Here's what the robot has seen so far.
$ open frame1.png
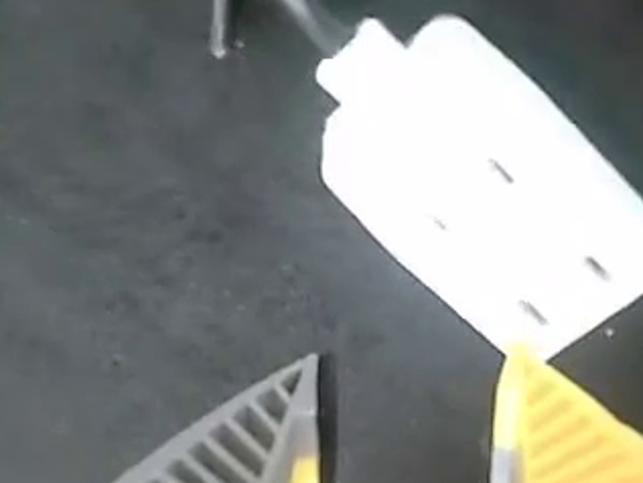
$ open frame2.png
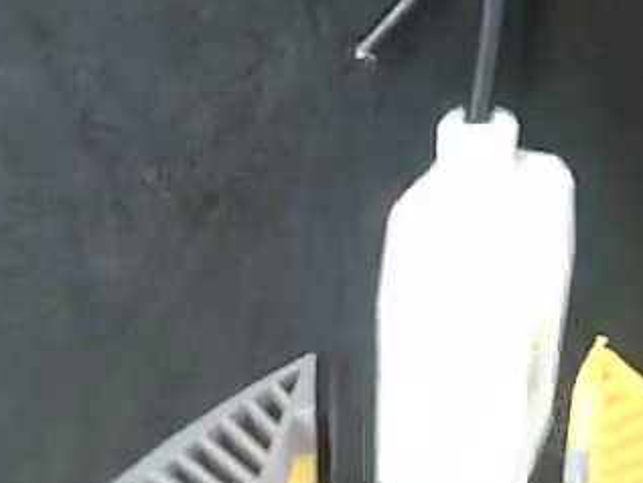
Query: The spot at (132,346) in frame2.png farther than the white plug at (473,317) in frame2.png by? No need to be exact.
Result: approximately 51 mm
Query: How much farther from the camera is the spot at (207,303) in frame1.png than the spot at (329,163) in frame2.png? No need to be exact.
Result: 22 mm
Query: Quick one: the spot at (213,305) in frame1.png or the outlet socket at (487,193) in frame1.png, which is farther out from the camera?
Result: the spot at (213,305) in frame1.png
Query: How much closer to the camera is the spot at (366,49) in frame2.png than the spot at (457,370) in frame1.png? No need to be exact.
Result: 34 mm
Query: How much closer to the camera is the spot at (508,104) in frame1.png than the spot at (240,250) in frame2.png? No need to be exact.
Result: 22 mm
